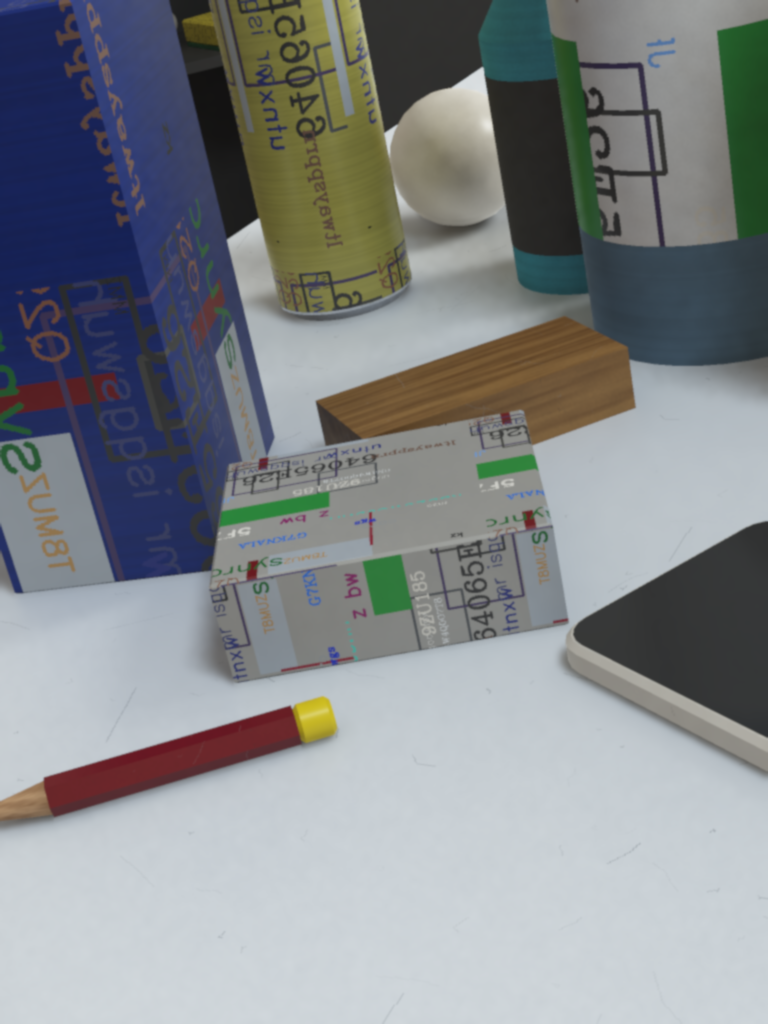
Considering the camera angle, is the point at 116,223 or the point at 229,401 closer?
the point at 116,223

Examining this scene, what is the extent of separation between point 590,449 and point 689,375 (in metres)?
0.055

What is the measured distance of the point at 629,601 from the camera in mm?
386

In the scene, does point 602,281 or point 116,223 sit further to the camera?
point 602,281

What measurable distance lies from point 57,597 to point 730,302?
0.223 metres

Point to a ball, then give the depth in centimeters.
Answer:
(448, 158), 66.9 centimeters

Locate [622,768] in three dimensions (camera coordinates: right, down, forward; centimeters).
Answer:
(4.9, 5.3, 34.3)

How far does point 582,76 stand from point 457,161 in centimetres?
17.1

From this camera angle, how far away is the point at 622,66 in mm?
487

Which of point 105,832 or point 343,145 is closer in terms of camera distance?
point 105,832

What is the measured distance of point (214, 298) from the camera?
484 millimetres

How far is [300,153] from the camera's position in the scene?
596 mm

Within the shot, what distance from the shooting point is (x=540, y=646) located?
39.2cm

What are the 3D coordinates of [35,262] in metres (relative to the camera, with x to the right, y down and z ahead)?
(-0.089, -0.064, 0.422)

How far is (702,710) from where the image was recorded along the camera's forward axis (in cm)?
34.3

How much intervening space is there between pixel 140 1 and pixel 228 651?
181 millimetres

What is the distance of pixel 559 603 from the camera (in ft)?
1.295

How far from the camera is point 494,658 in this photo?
391 millimetres
